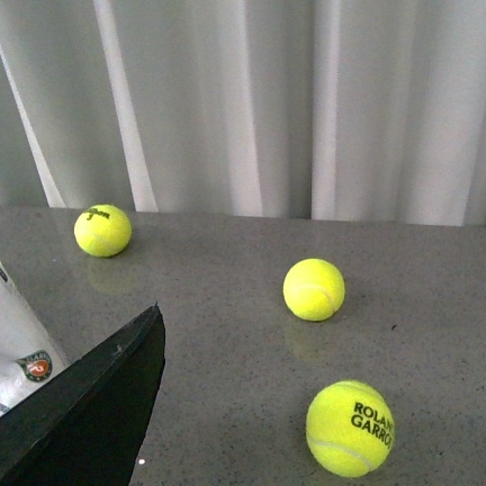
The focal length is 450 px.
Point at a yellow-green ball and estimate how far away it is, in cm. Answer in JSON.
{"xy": [350, 423], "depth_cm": 32.2}
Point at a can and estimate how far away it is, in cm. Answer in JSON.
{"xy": [3, 356], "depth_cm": 26.1}
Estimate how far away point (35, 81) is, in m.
0.596
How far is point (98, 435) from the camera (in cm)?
7.6
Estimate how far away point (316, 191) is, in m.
0.679
